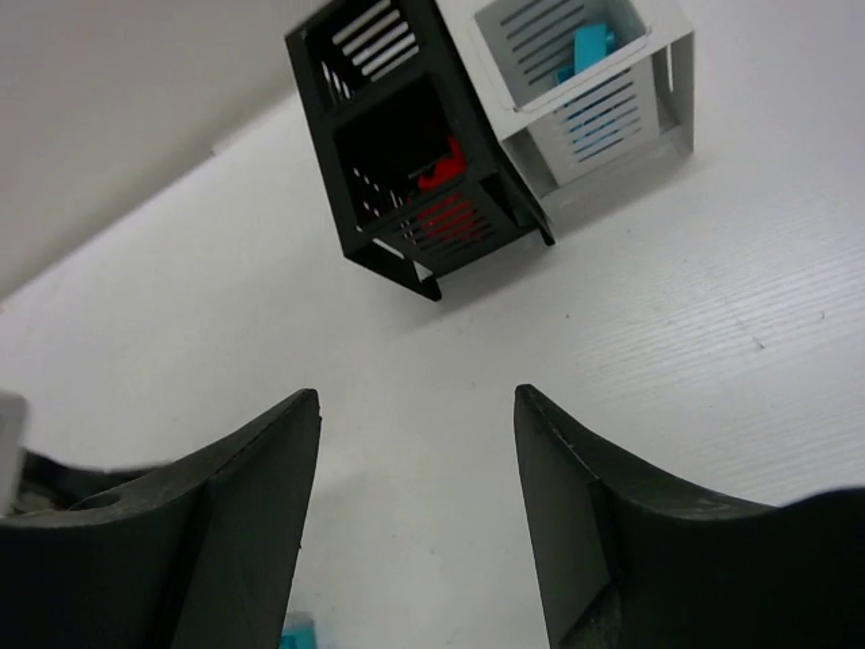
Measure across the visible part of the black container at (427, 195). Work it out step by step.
Real size ≈ 10.7 cm
Edges: (324, 180), (479, 104)
Size in the image = √((479 - 324)² + (180 - 104)²) = 173 px
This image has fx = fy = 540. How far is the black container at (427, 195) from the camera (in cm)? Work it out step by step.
Distance from the camera = focal length · real size / size in the image = 540 · 10.7 / 173 = 33.4 cm
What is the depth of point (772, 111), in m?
0.352
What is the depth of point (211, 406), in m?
0.530
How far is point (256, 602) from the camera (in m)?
0.095
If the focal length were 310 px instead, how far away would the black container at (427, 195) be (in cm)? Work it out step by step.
Distance from the camera = focal length · real size / size in the image = 310 · 10.7 / 173 = 19.2 cm
